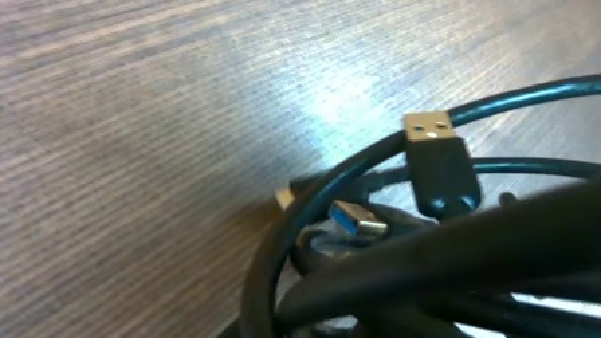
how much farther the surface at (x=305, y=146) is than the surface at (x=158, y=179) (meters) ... 0.03
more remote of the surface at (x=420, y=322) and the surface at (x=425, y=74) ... surface at (x=425, y=74)
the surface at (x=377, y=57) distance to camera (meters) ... 0.19
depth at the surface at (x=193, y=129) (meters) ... 0.13
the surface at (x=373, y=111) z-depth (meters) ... 0.18
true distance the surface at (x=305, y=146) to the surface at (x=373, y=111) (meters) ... 0.04
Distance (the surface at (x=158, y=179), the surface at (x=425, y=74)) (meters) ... 0.14
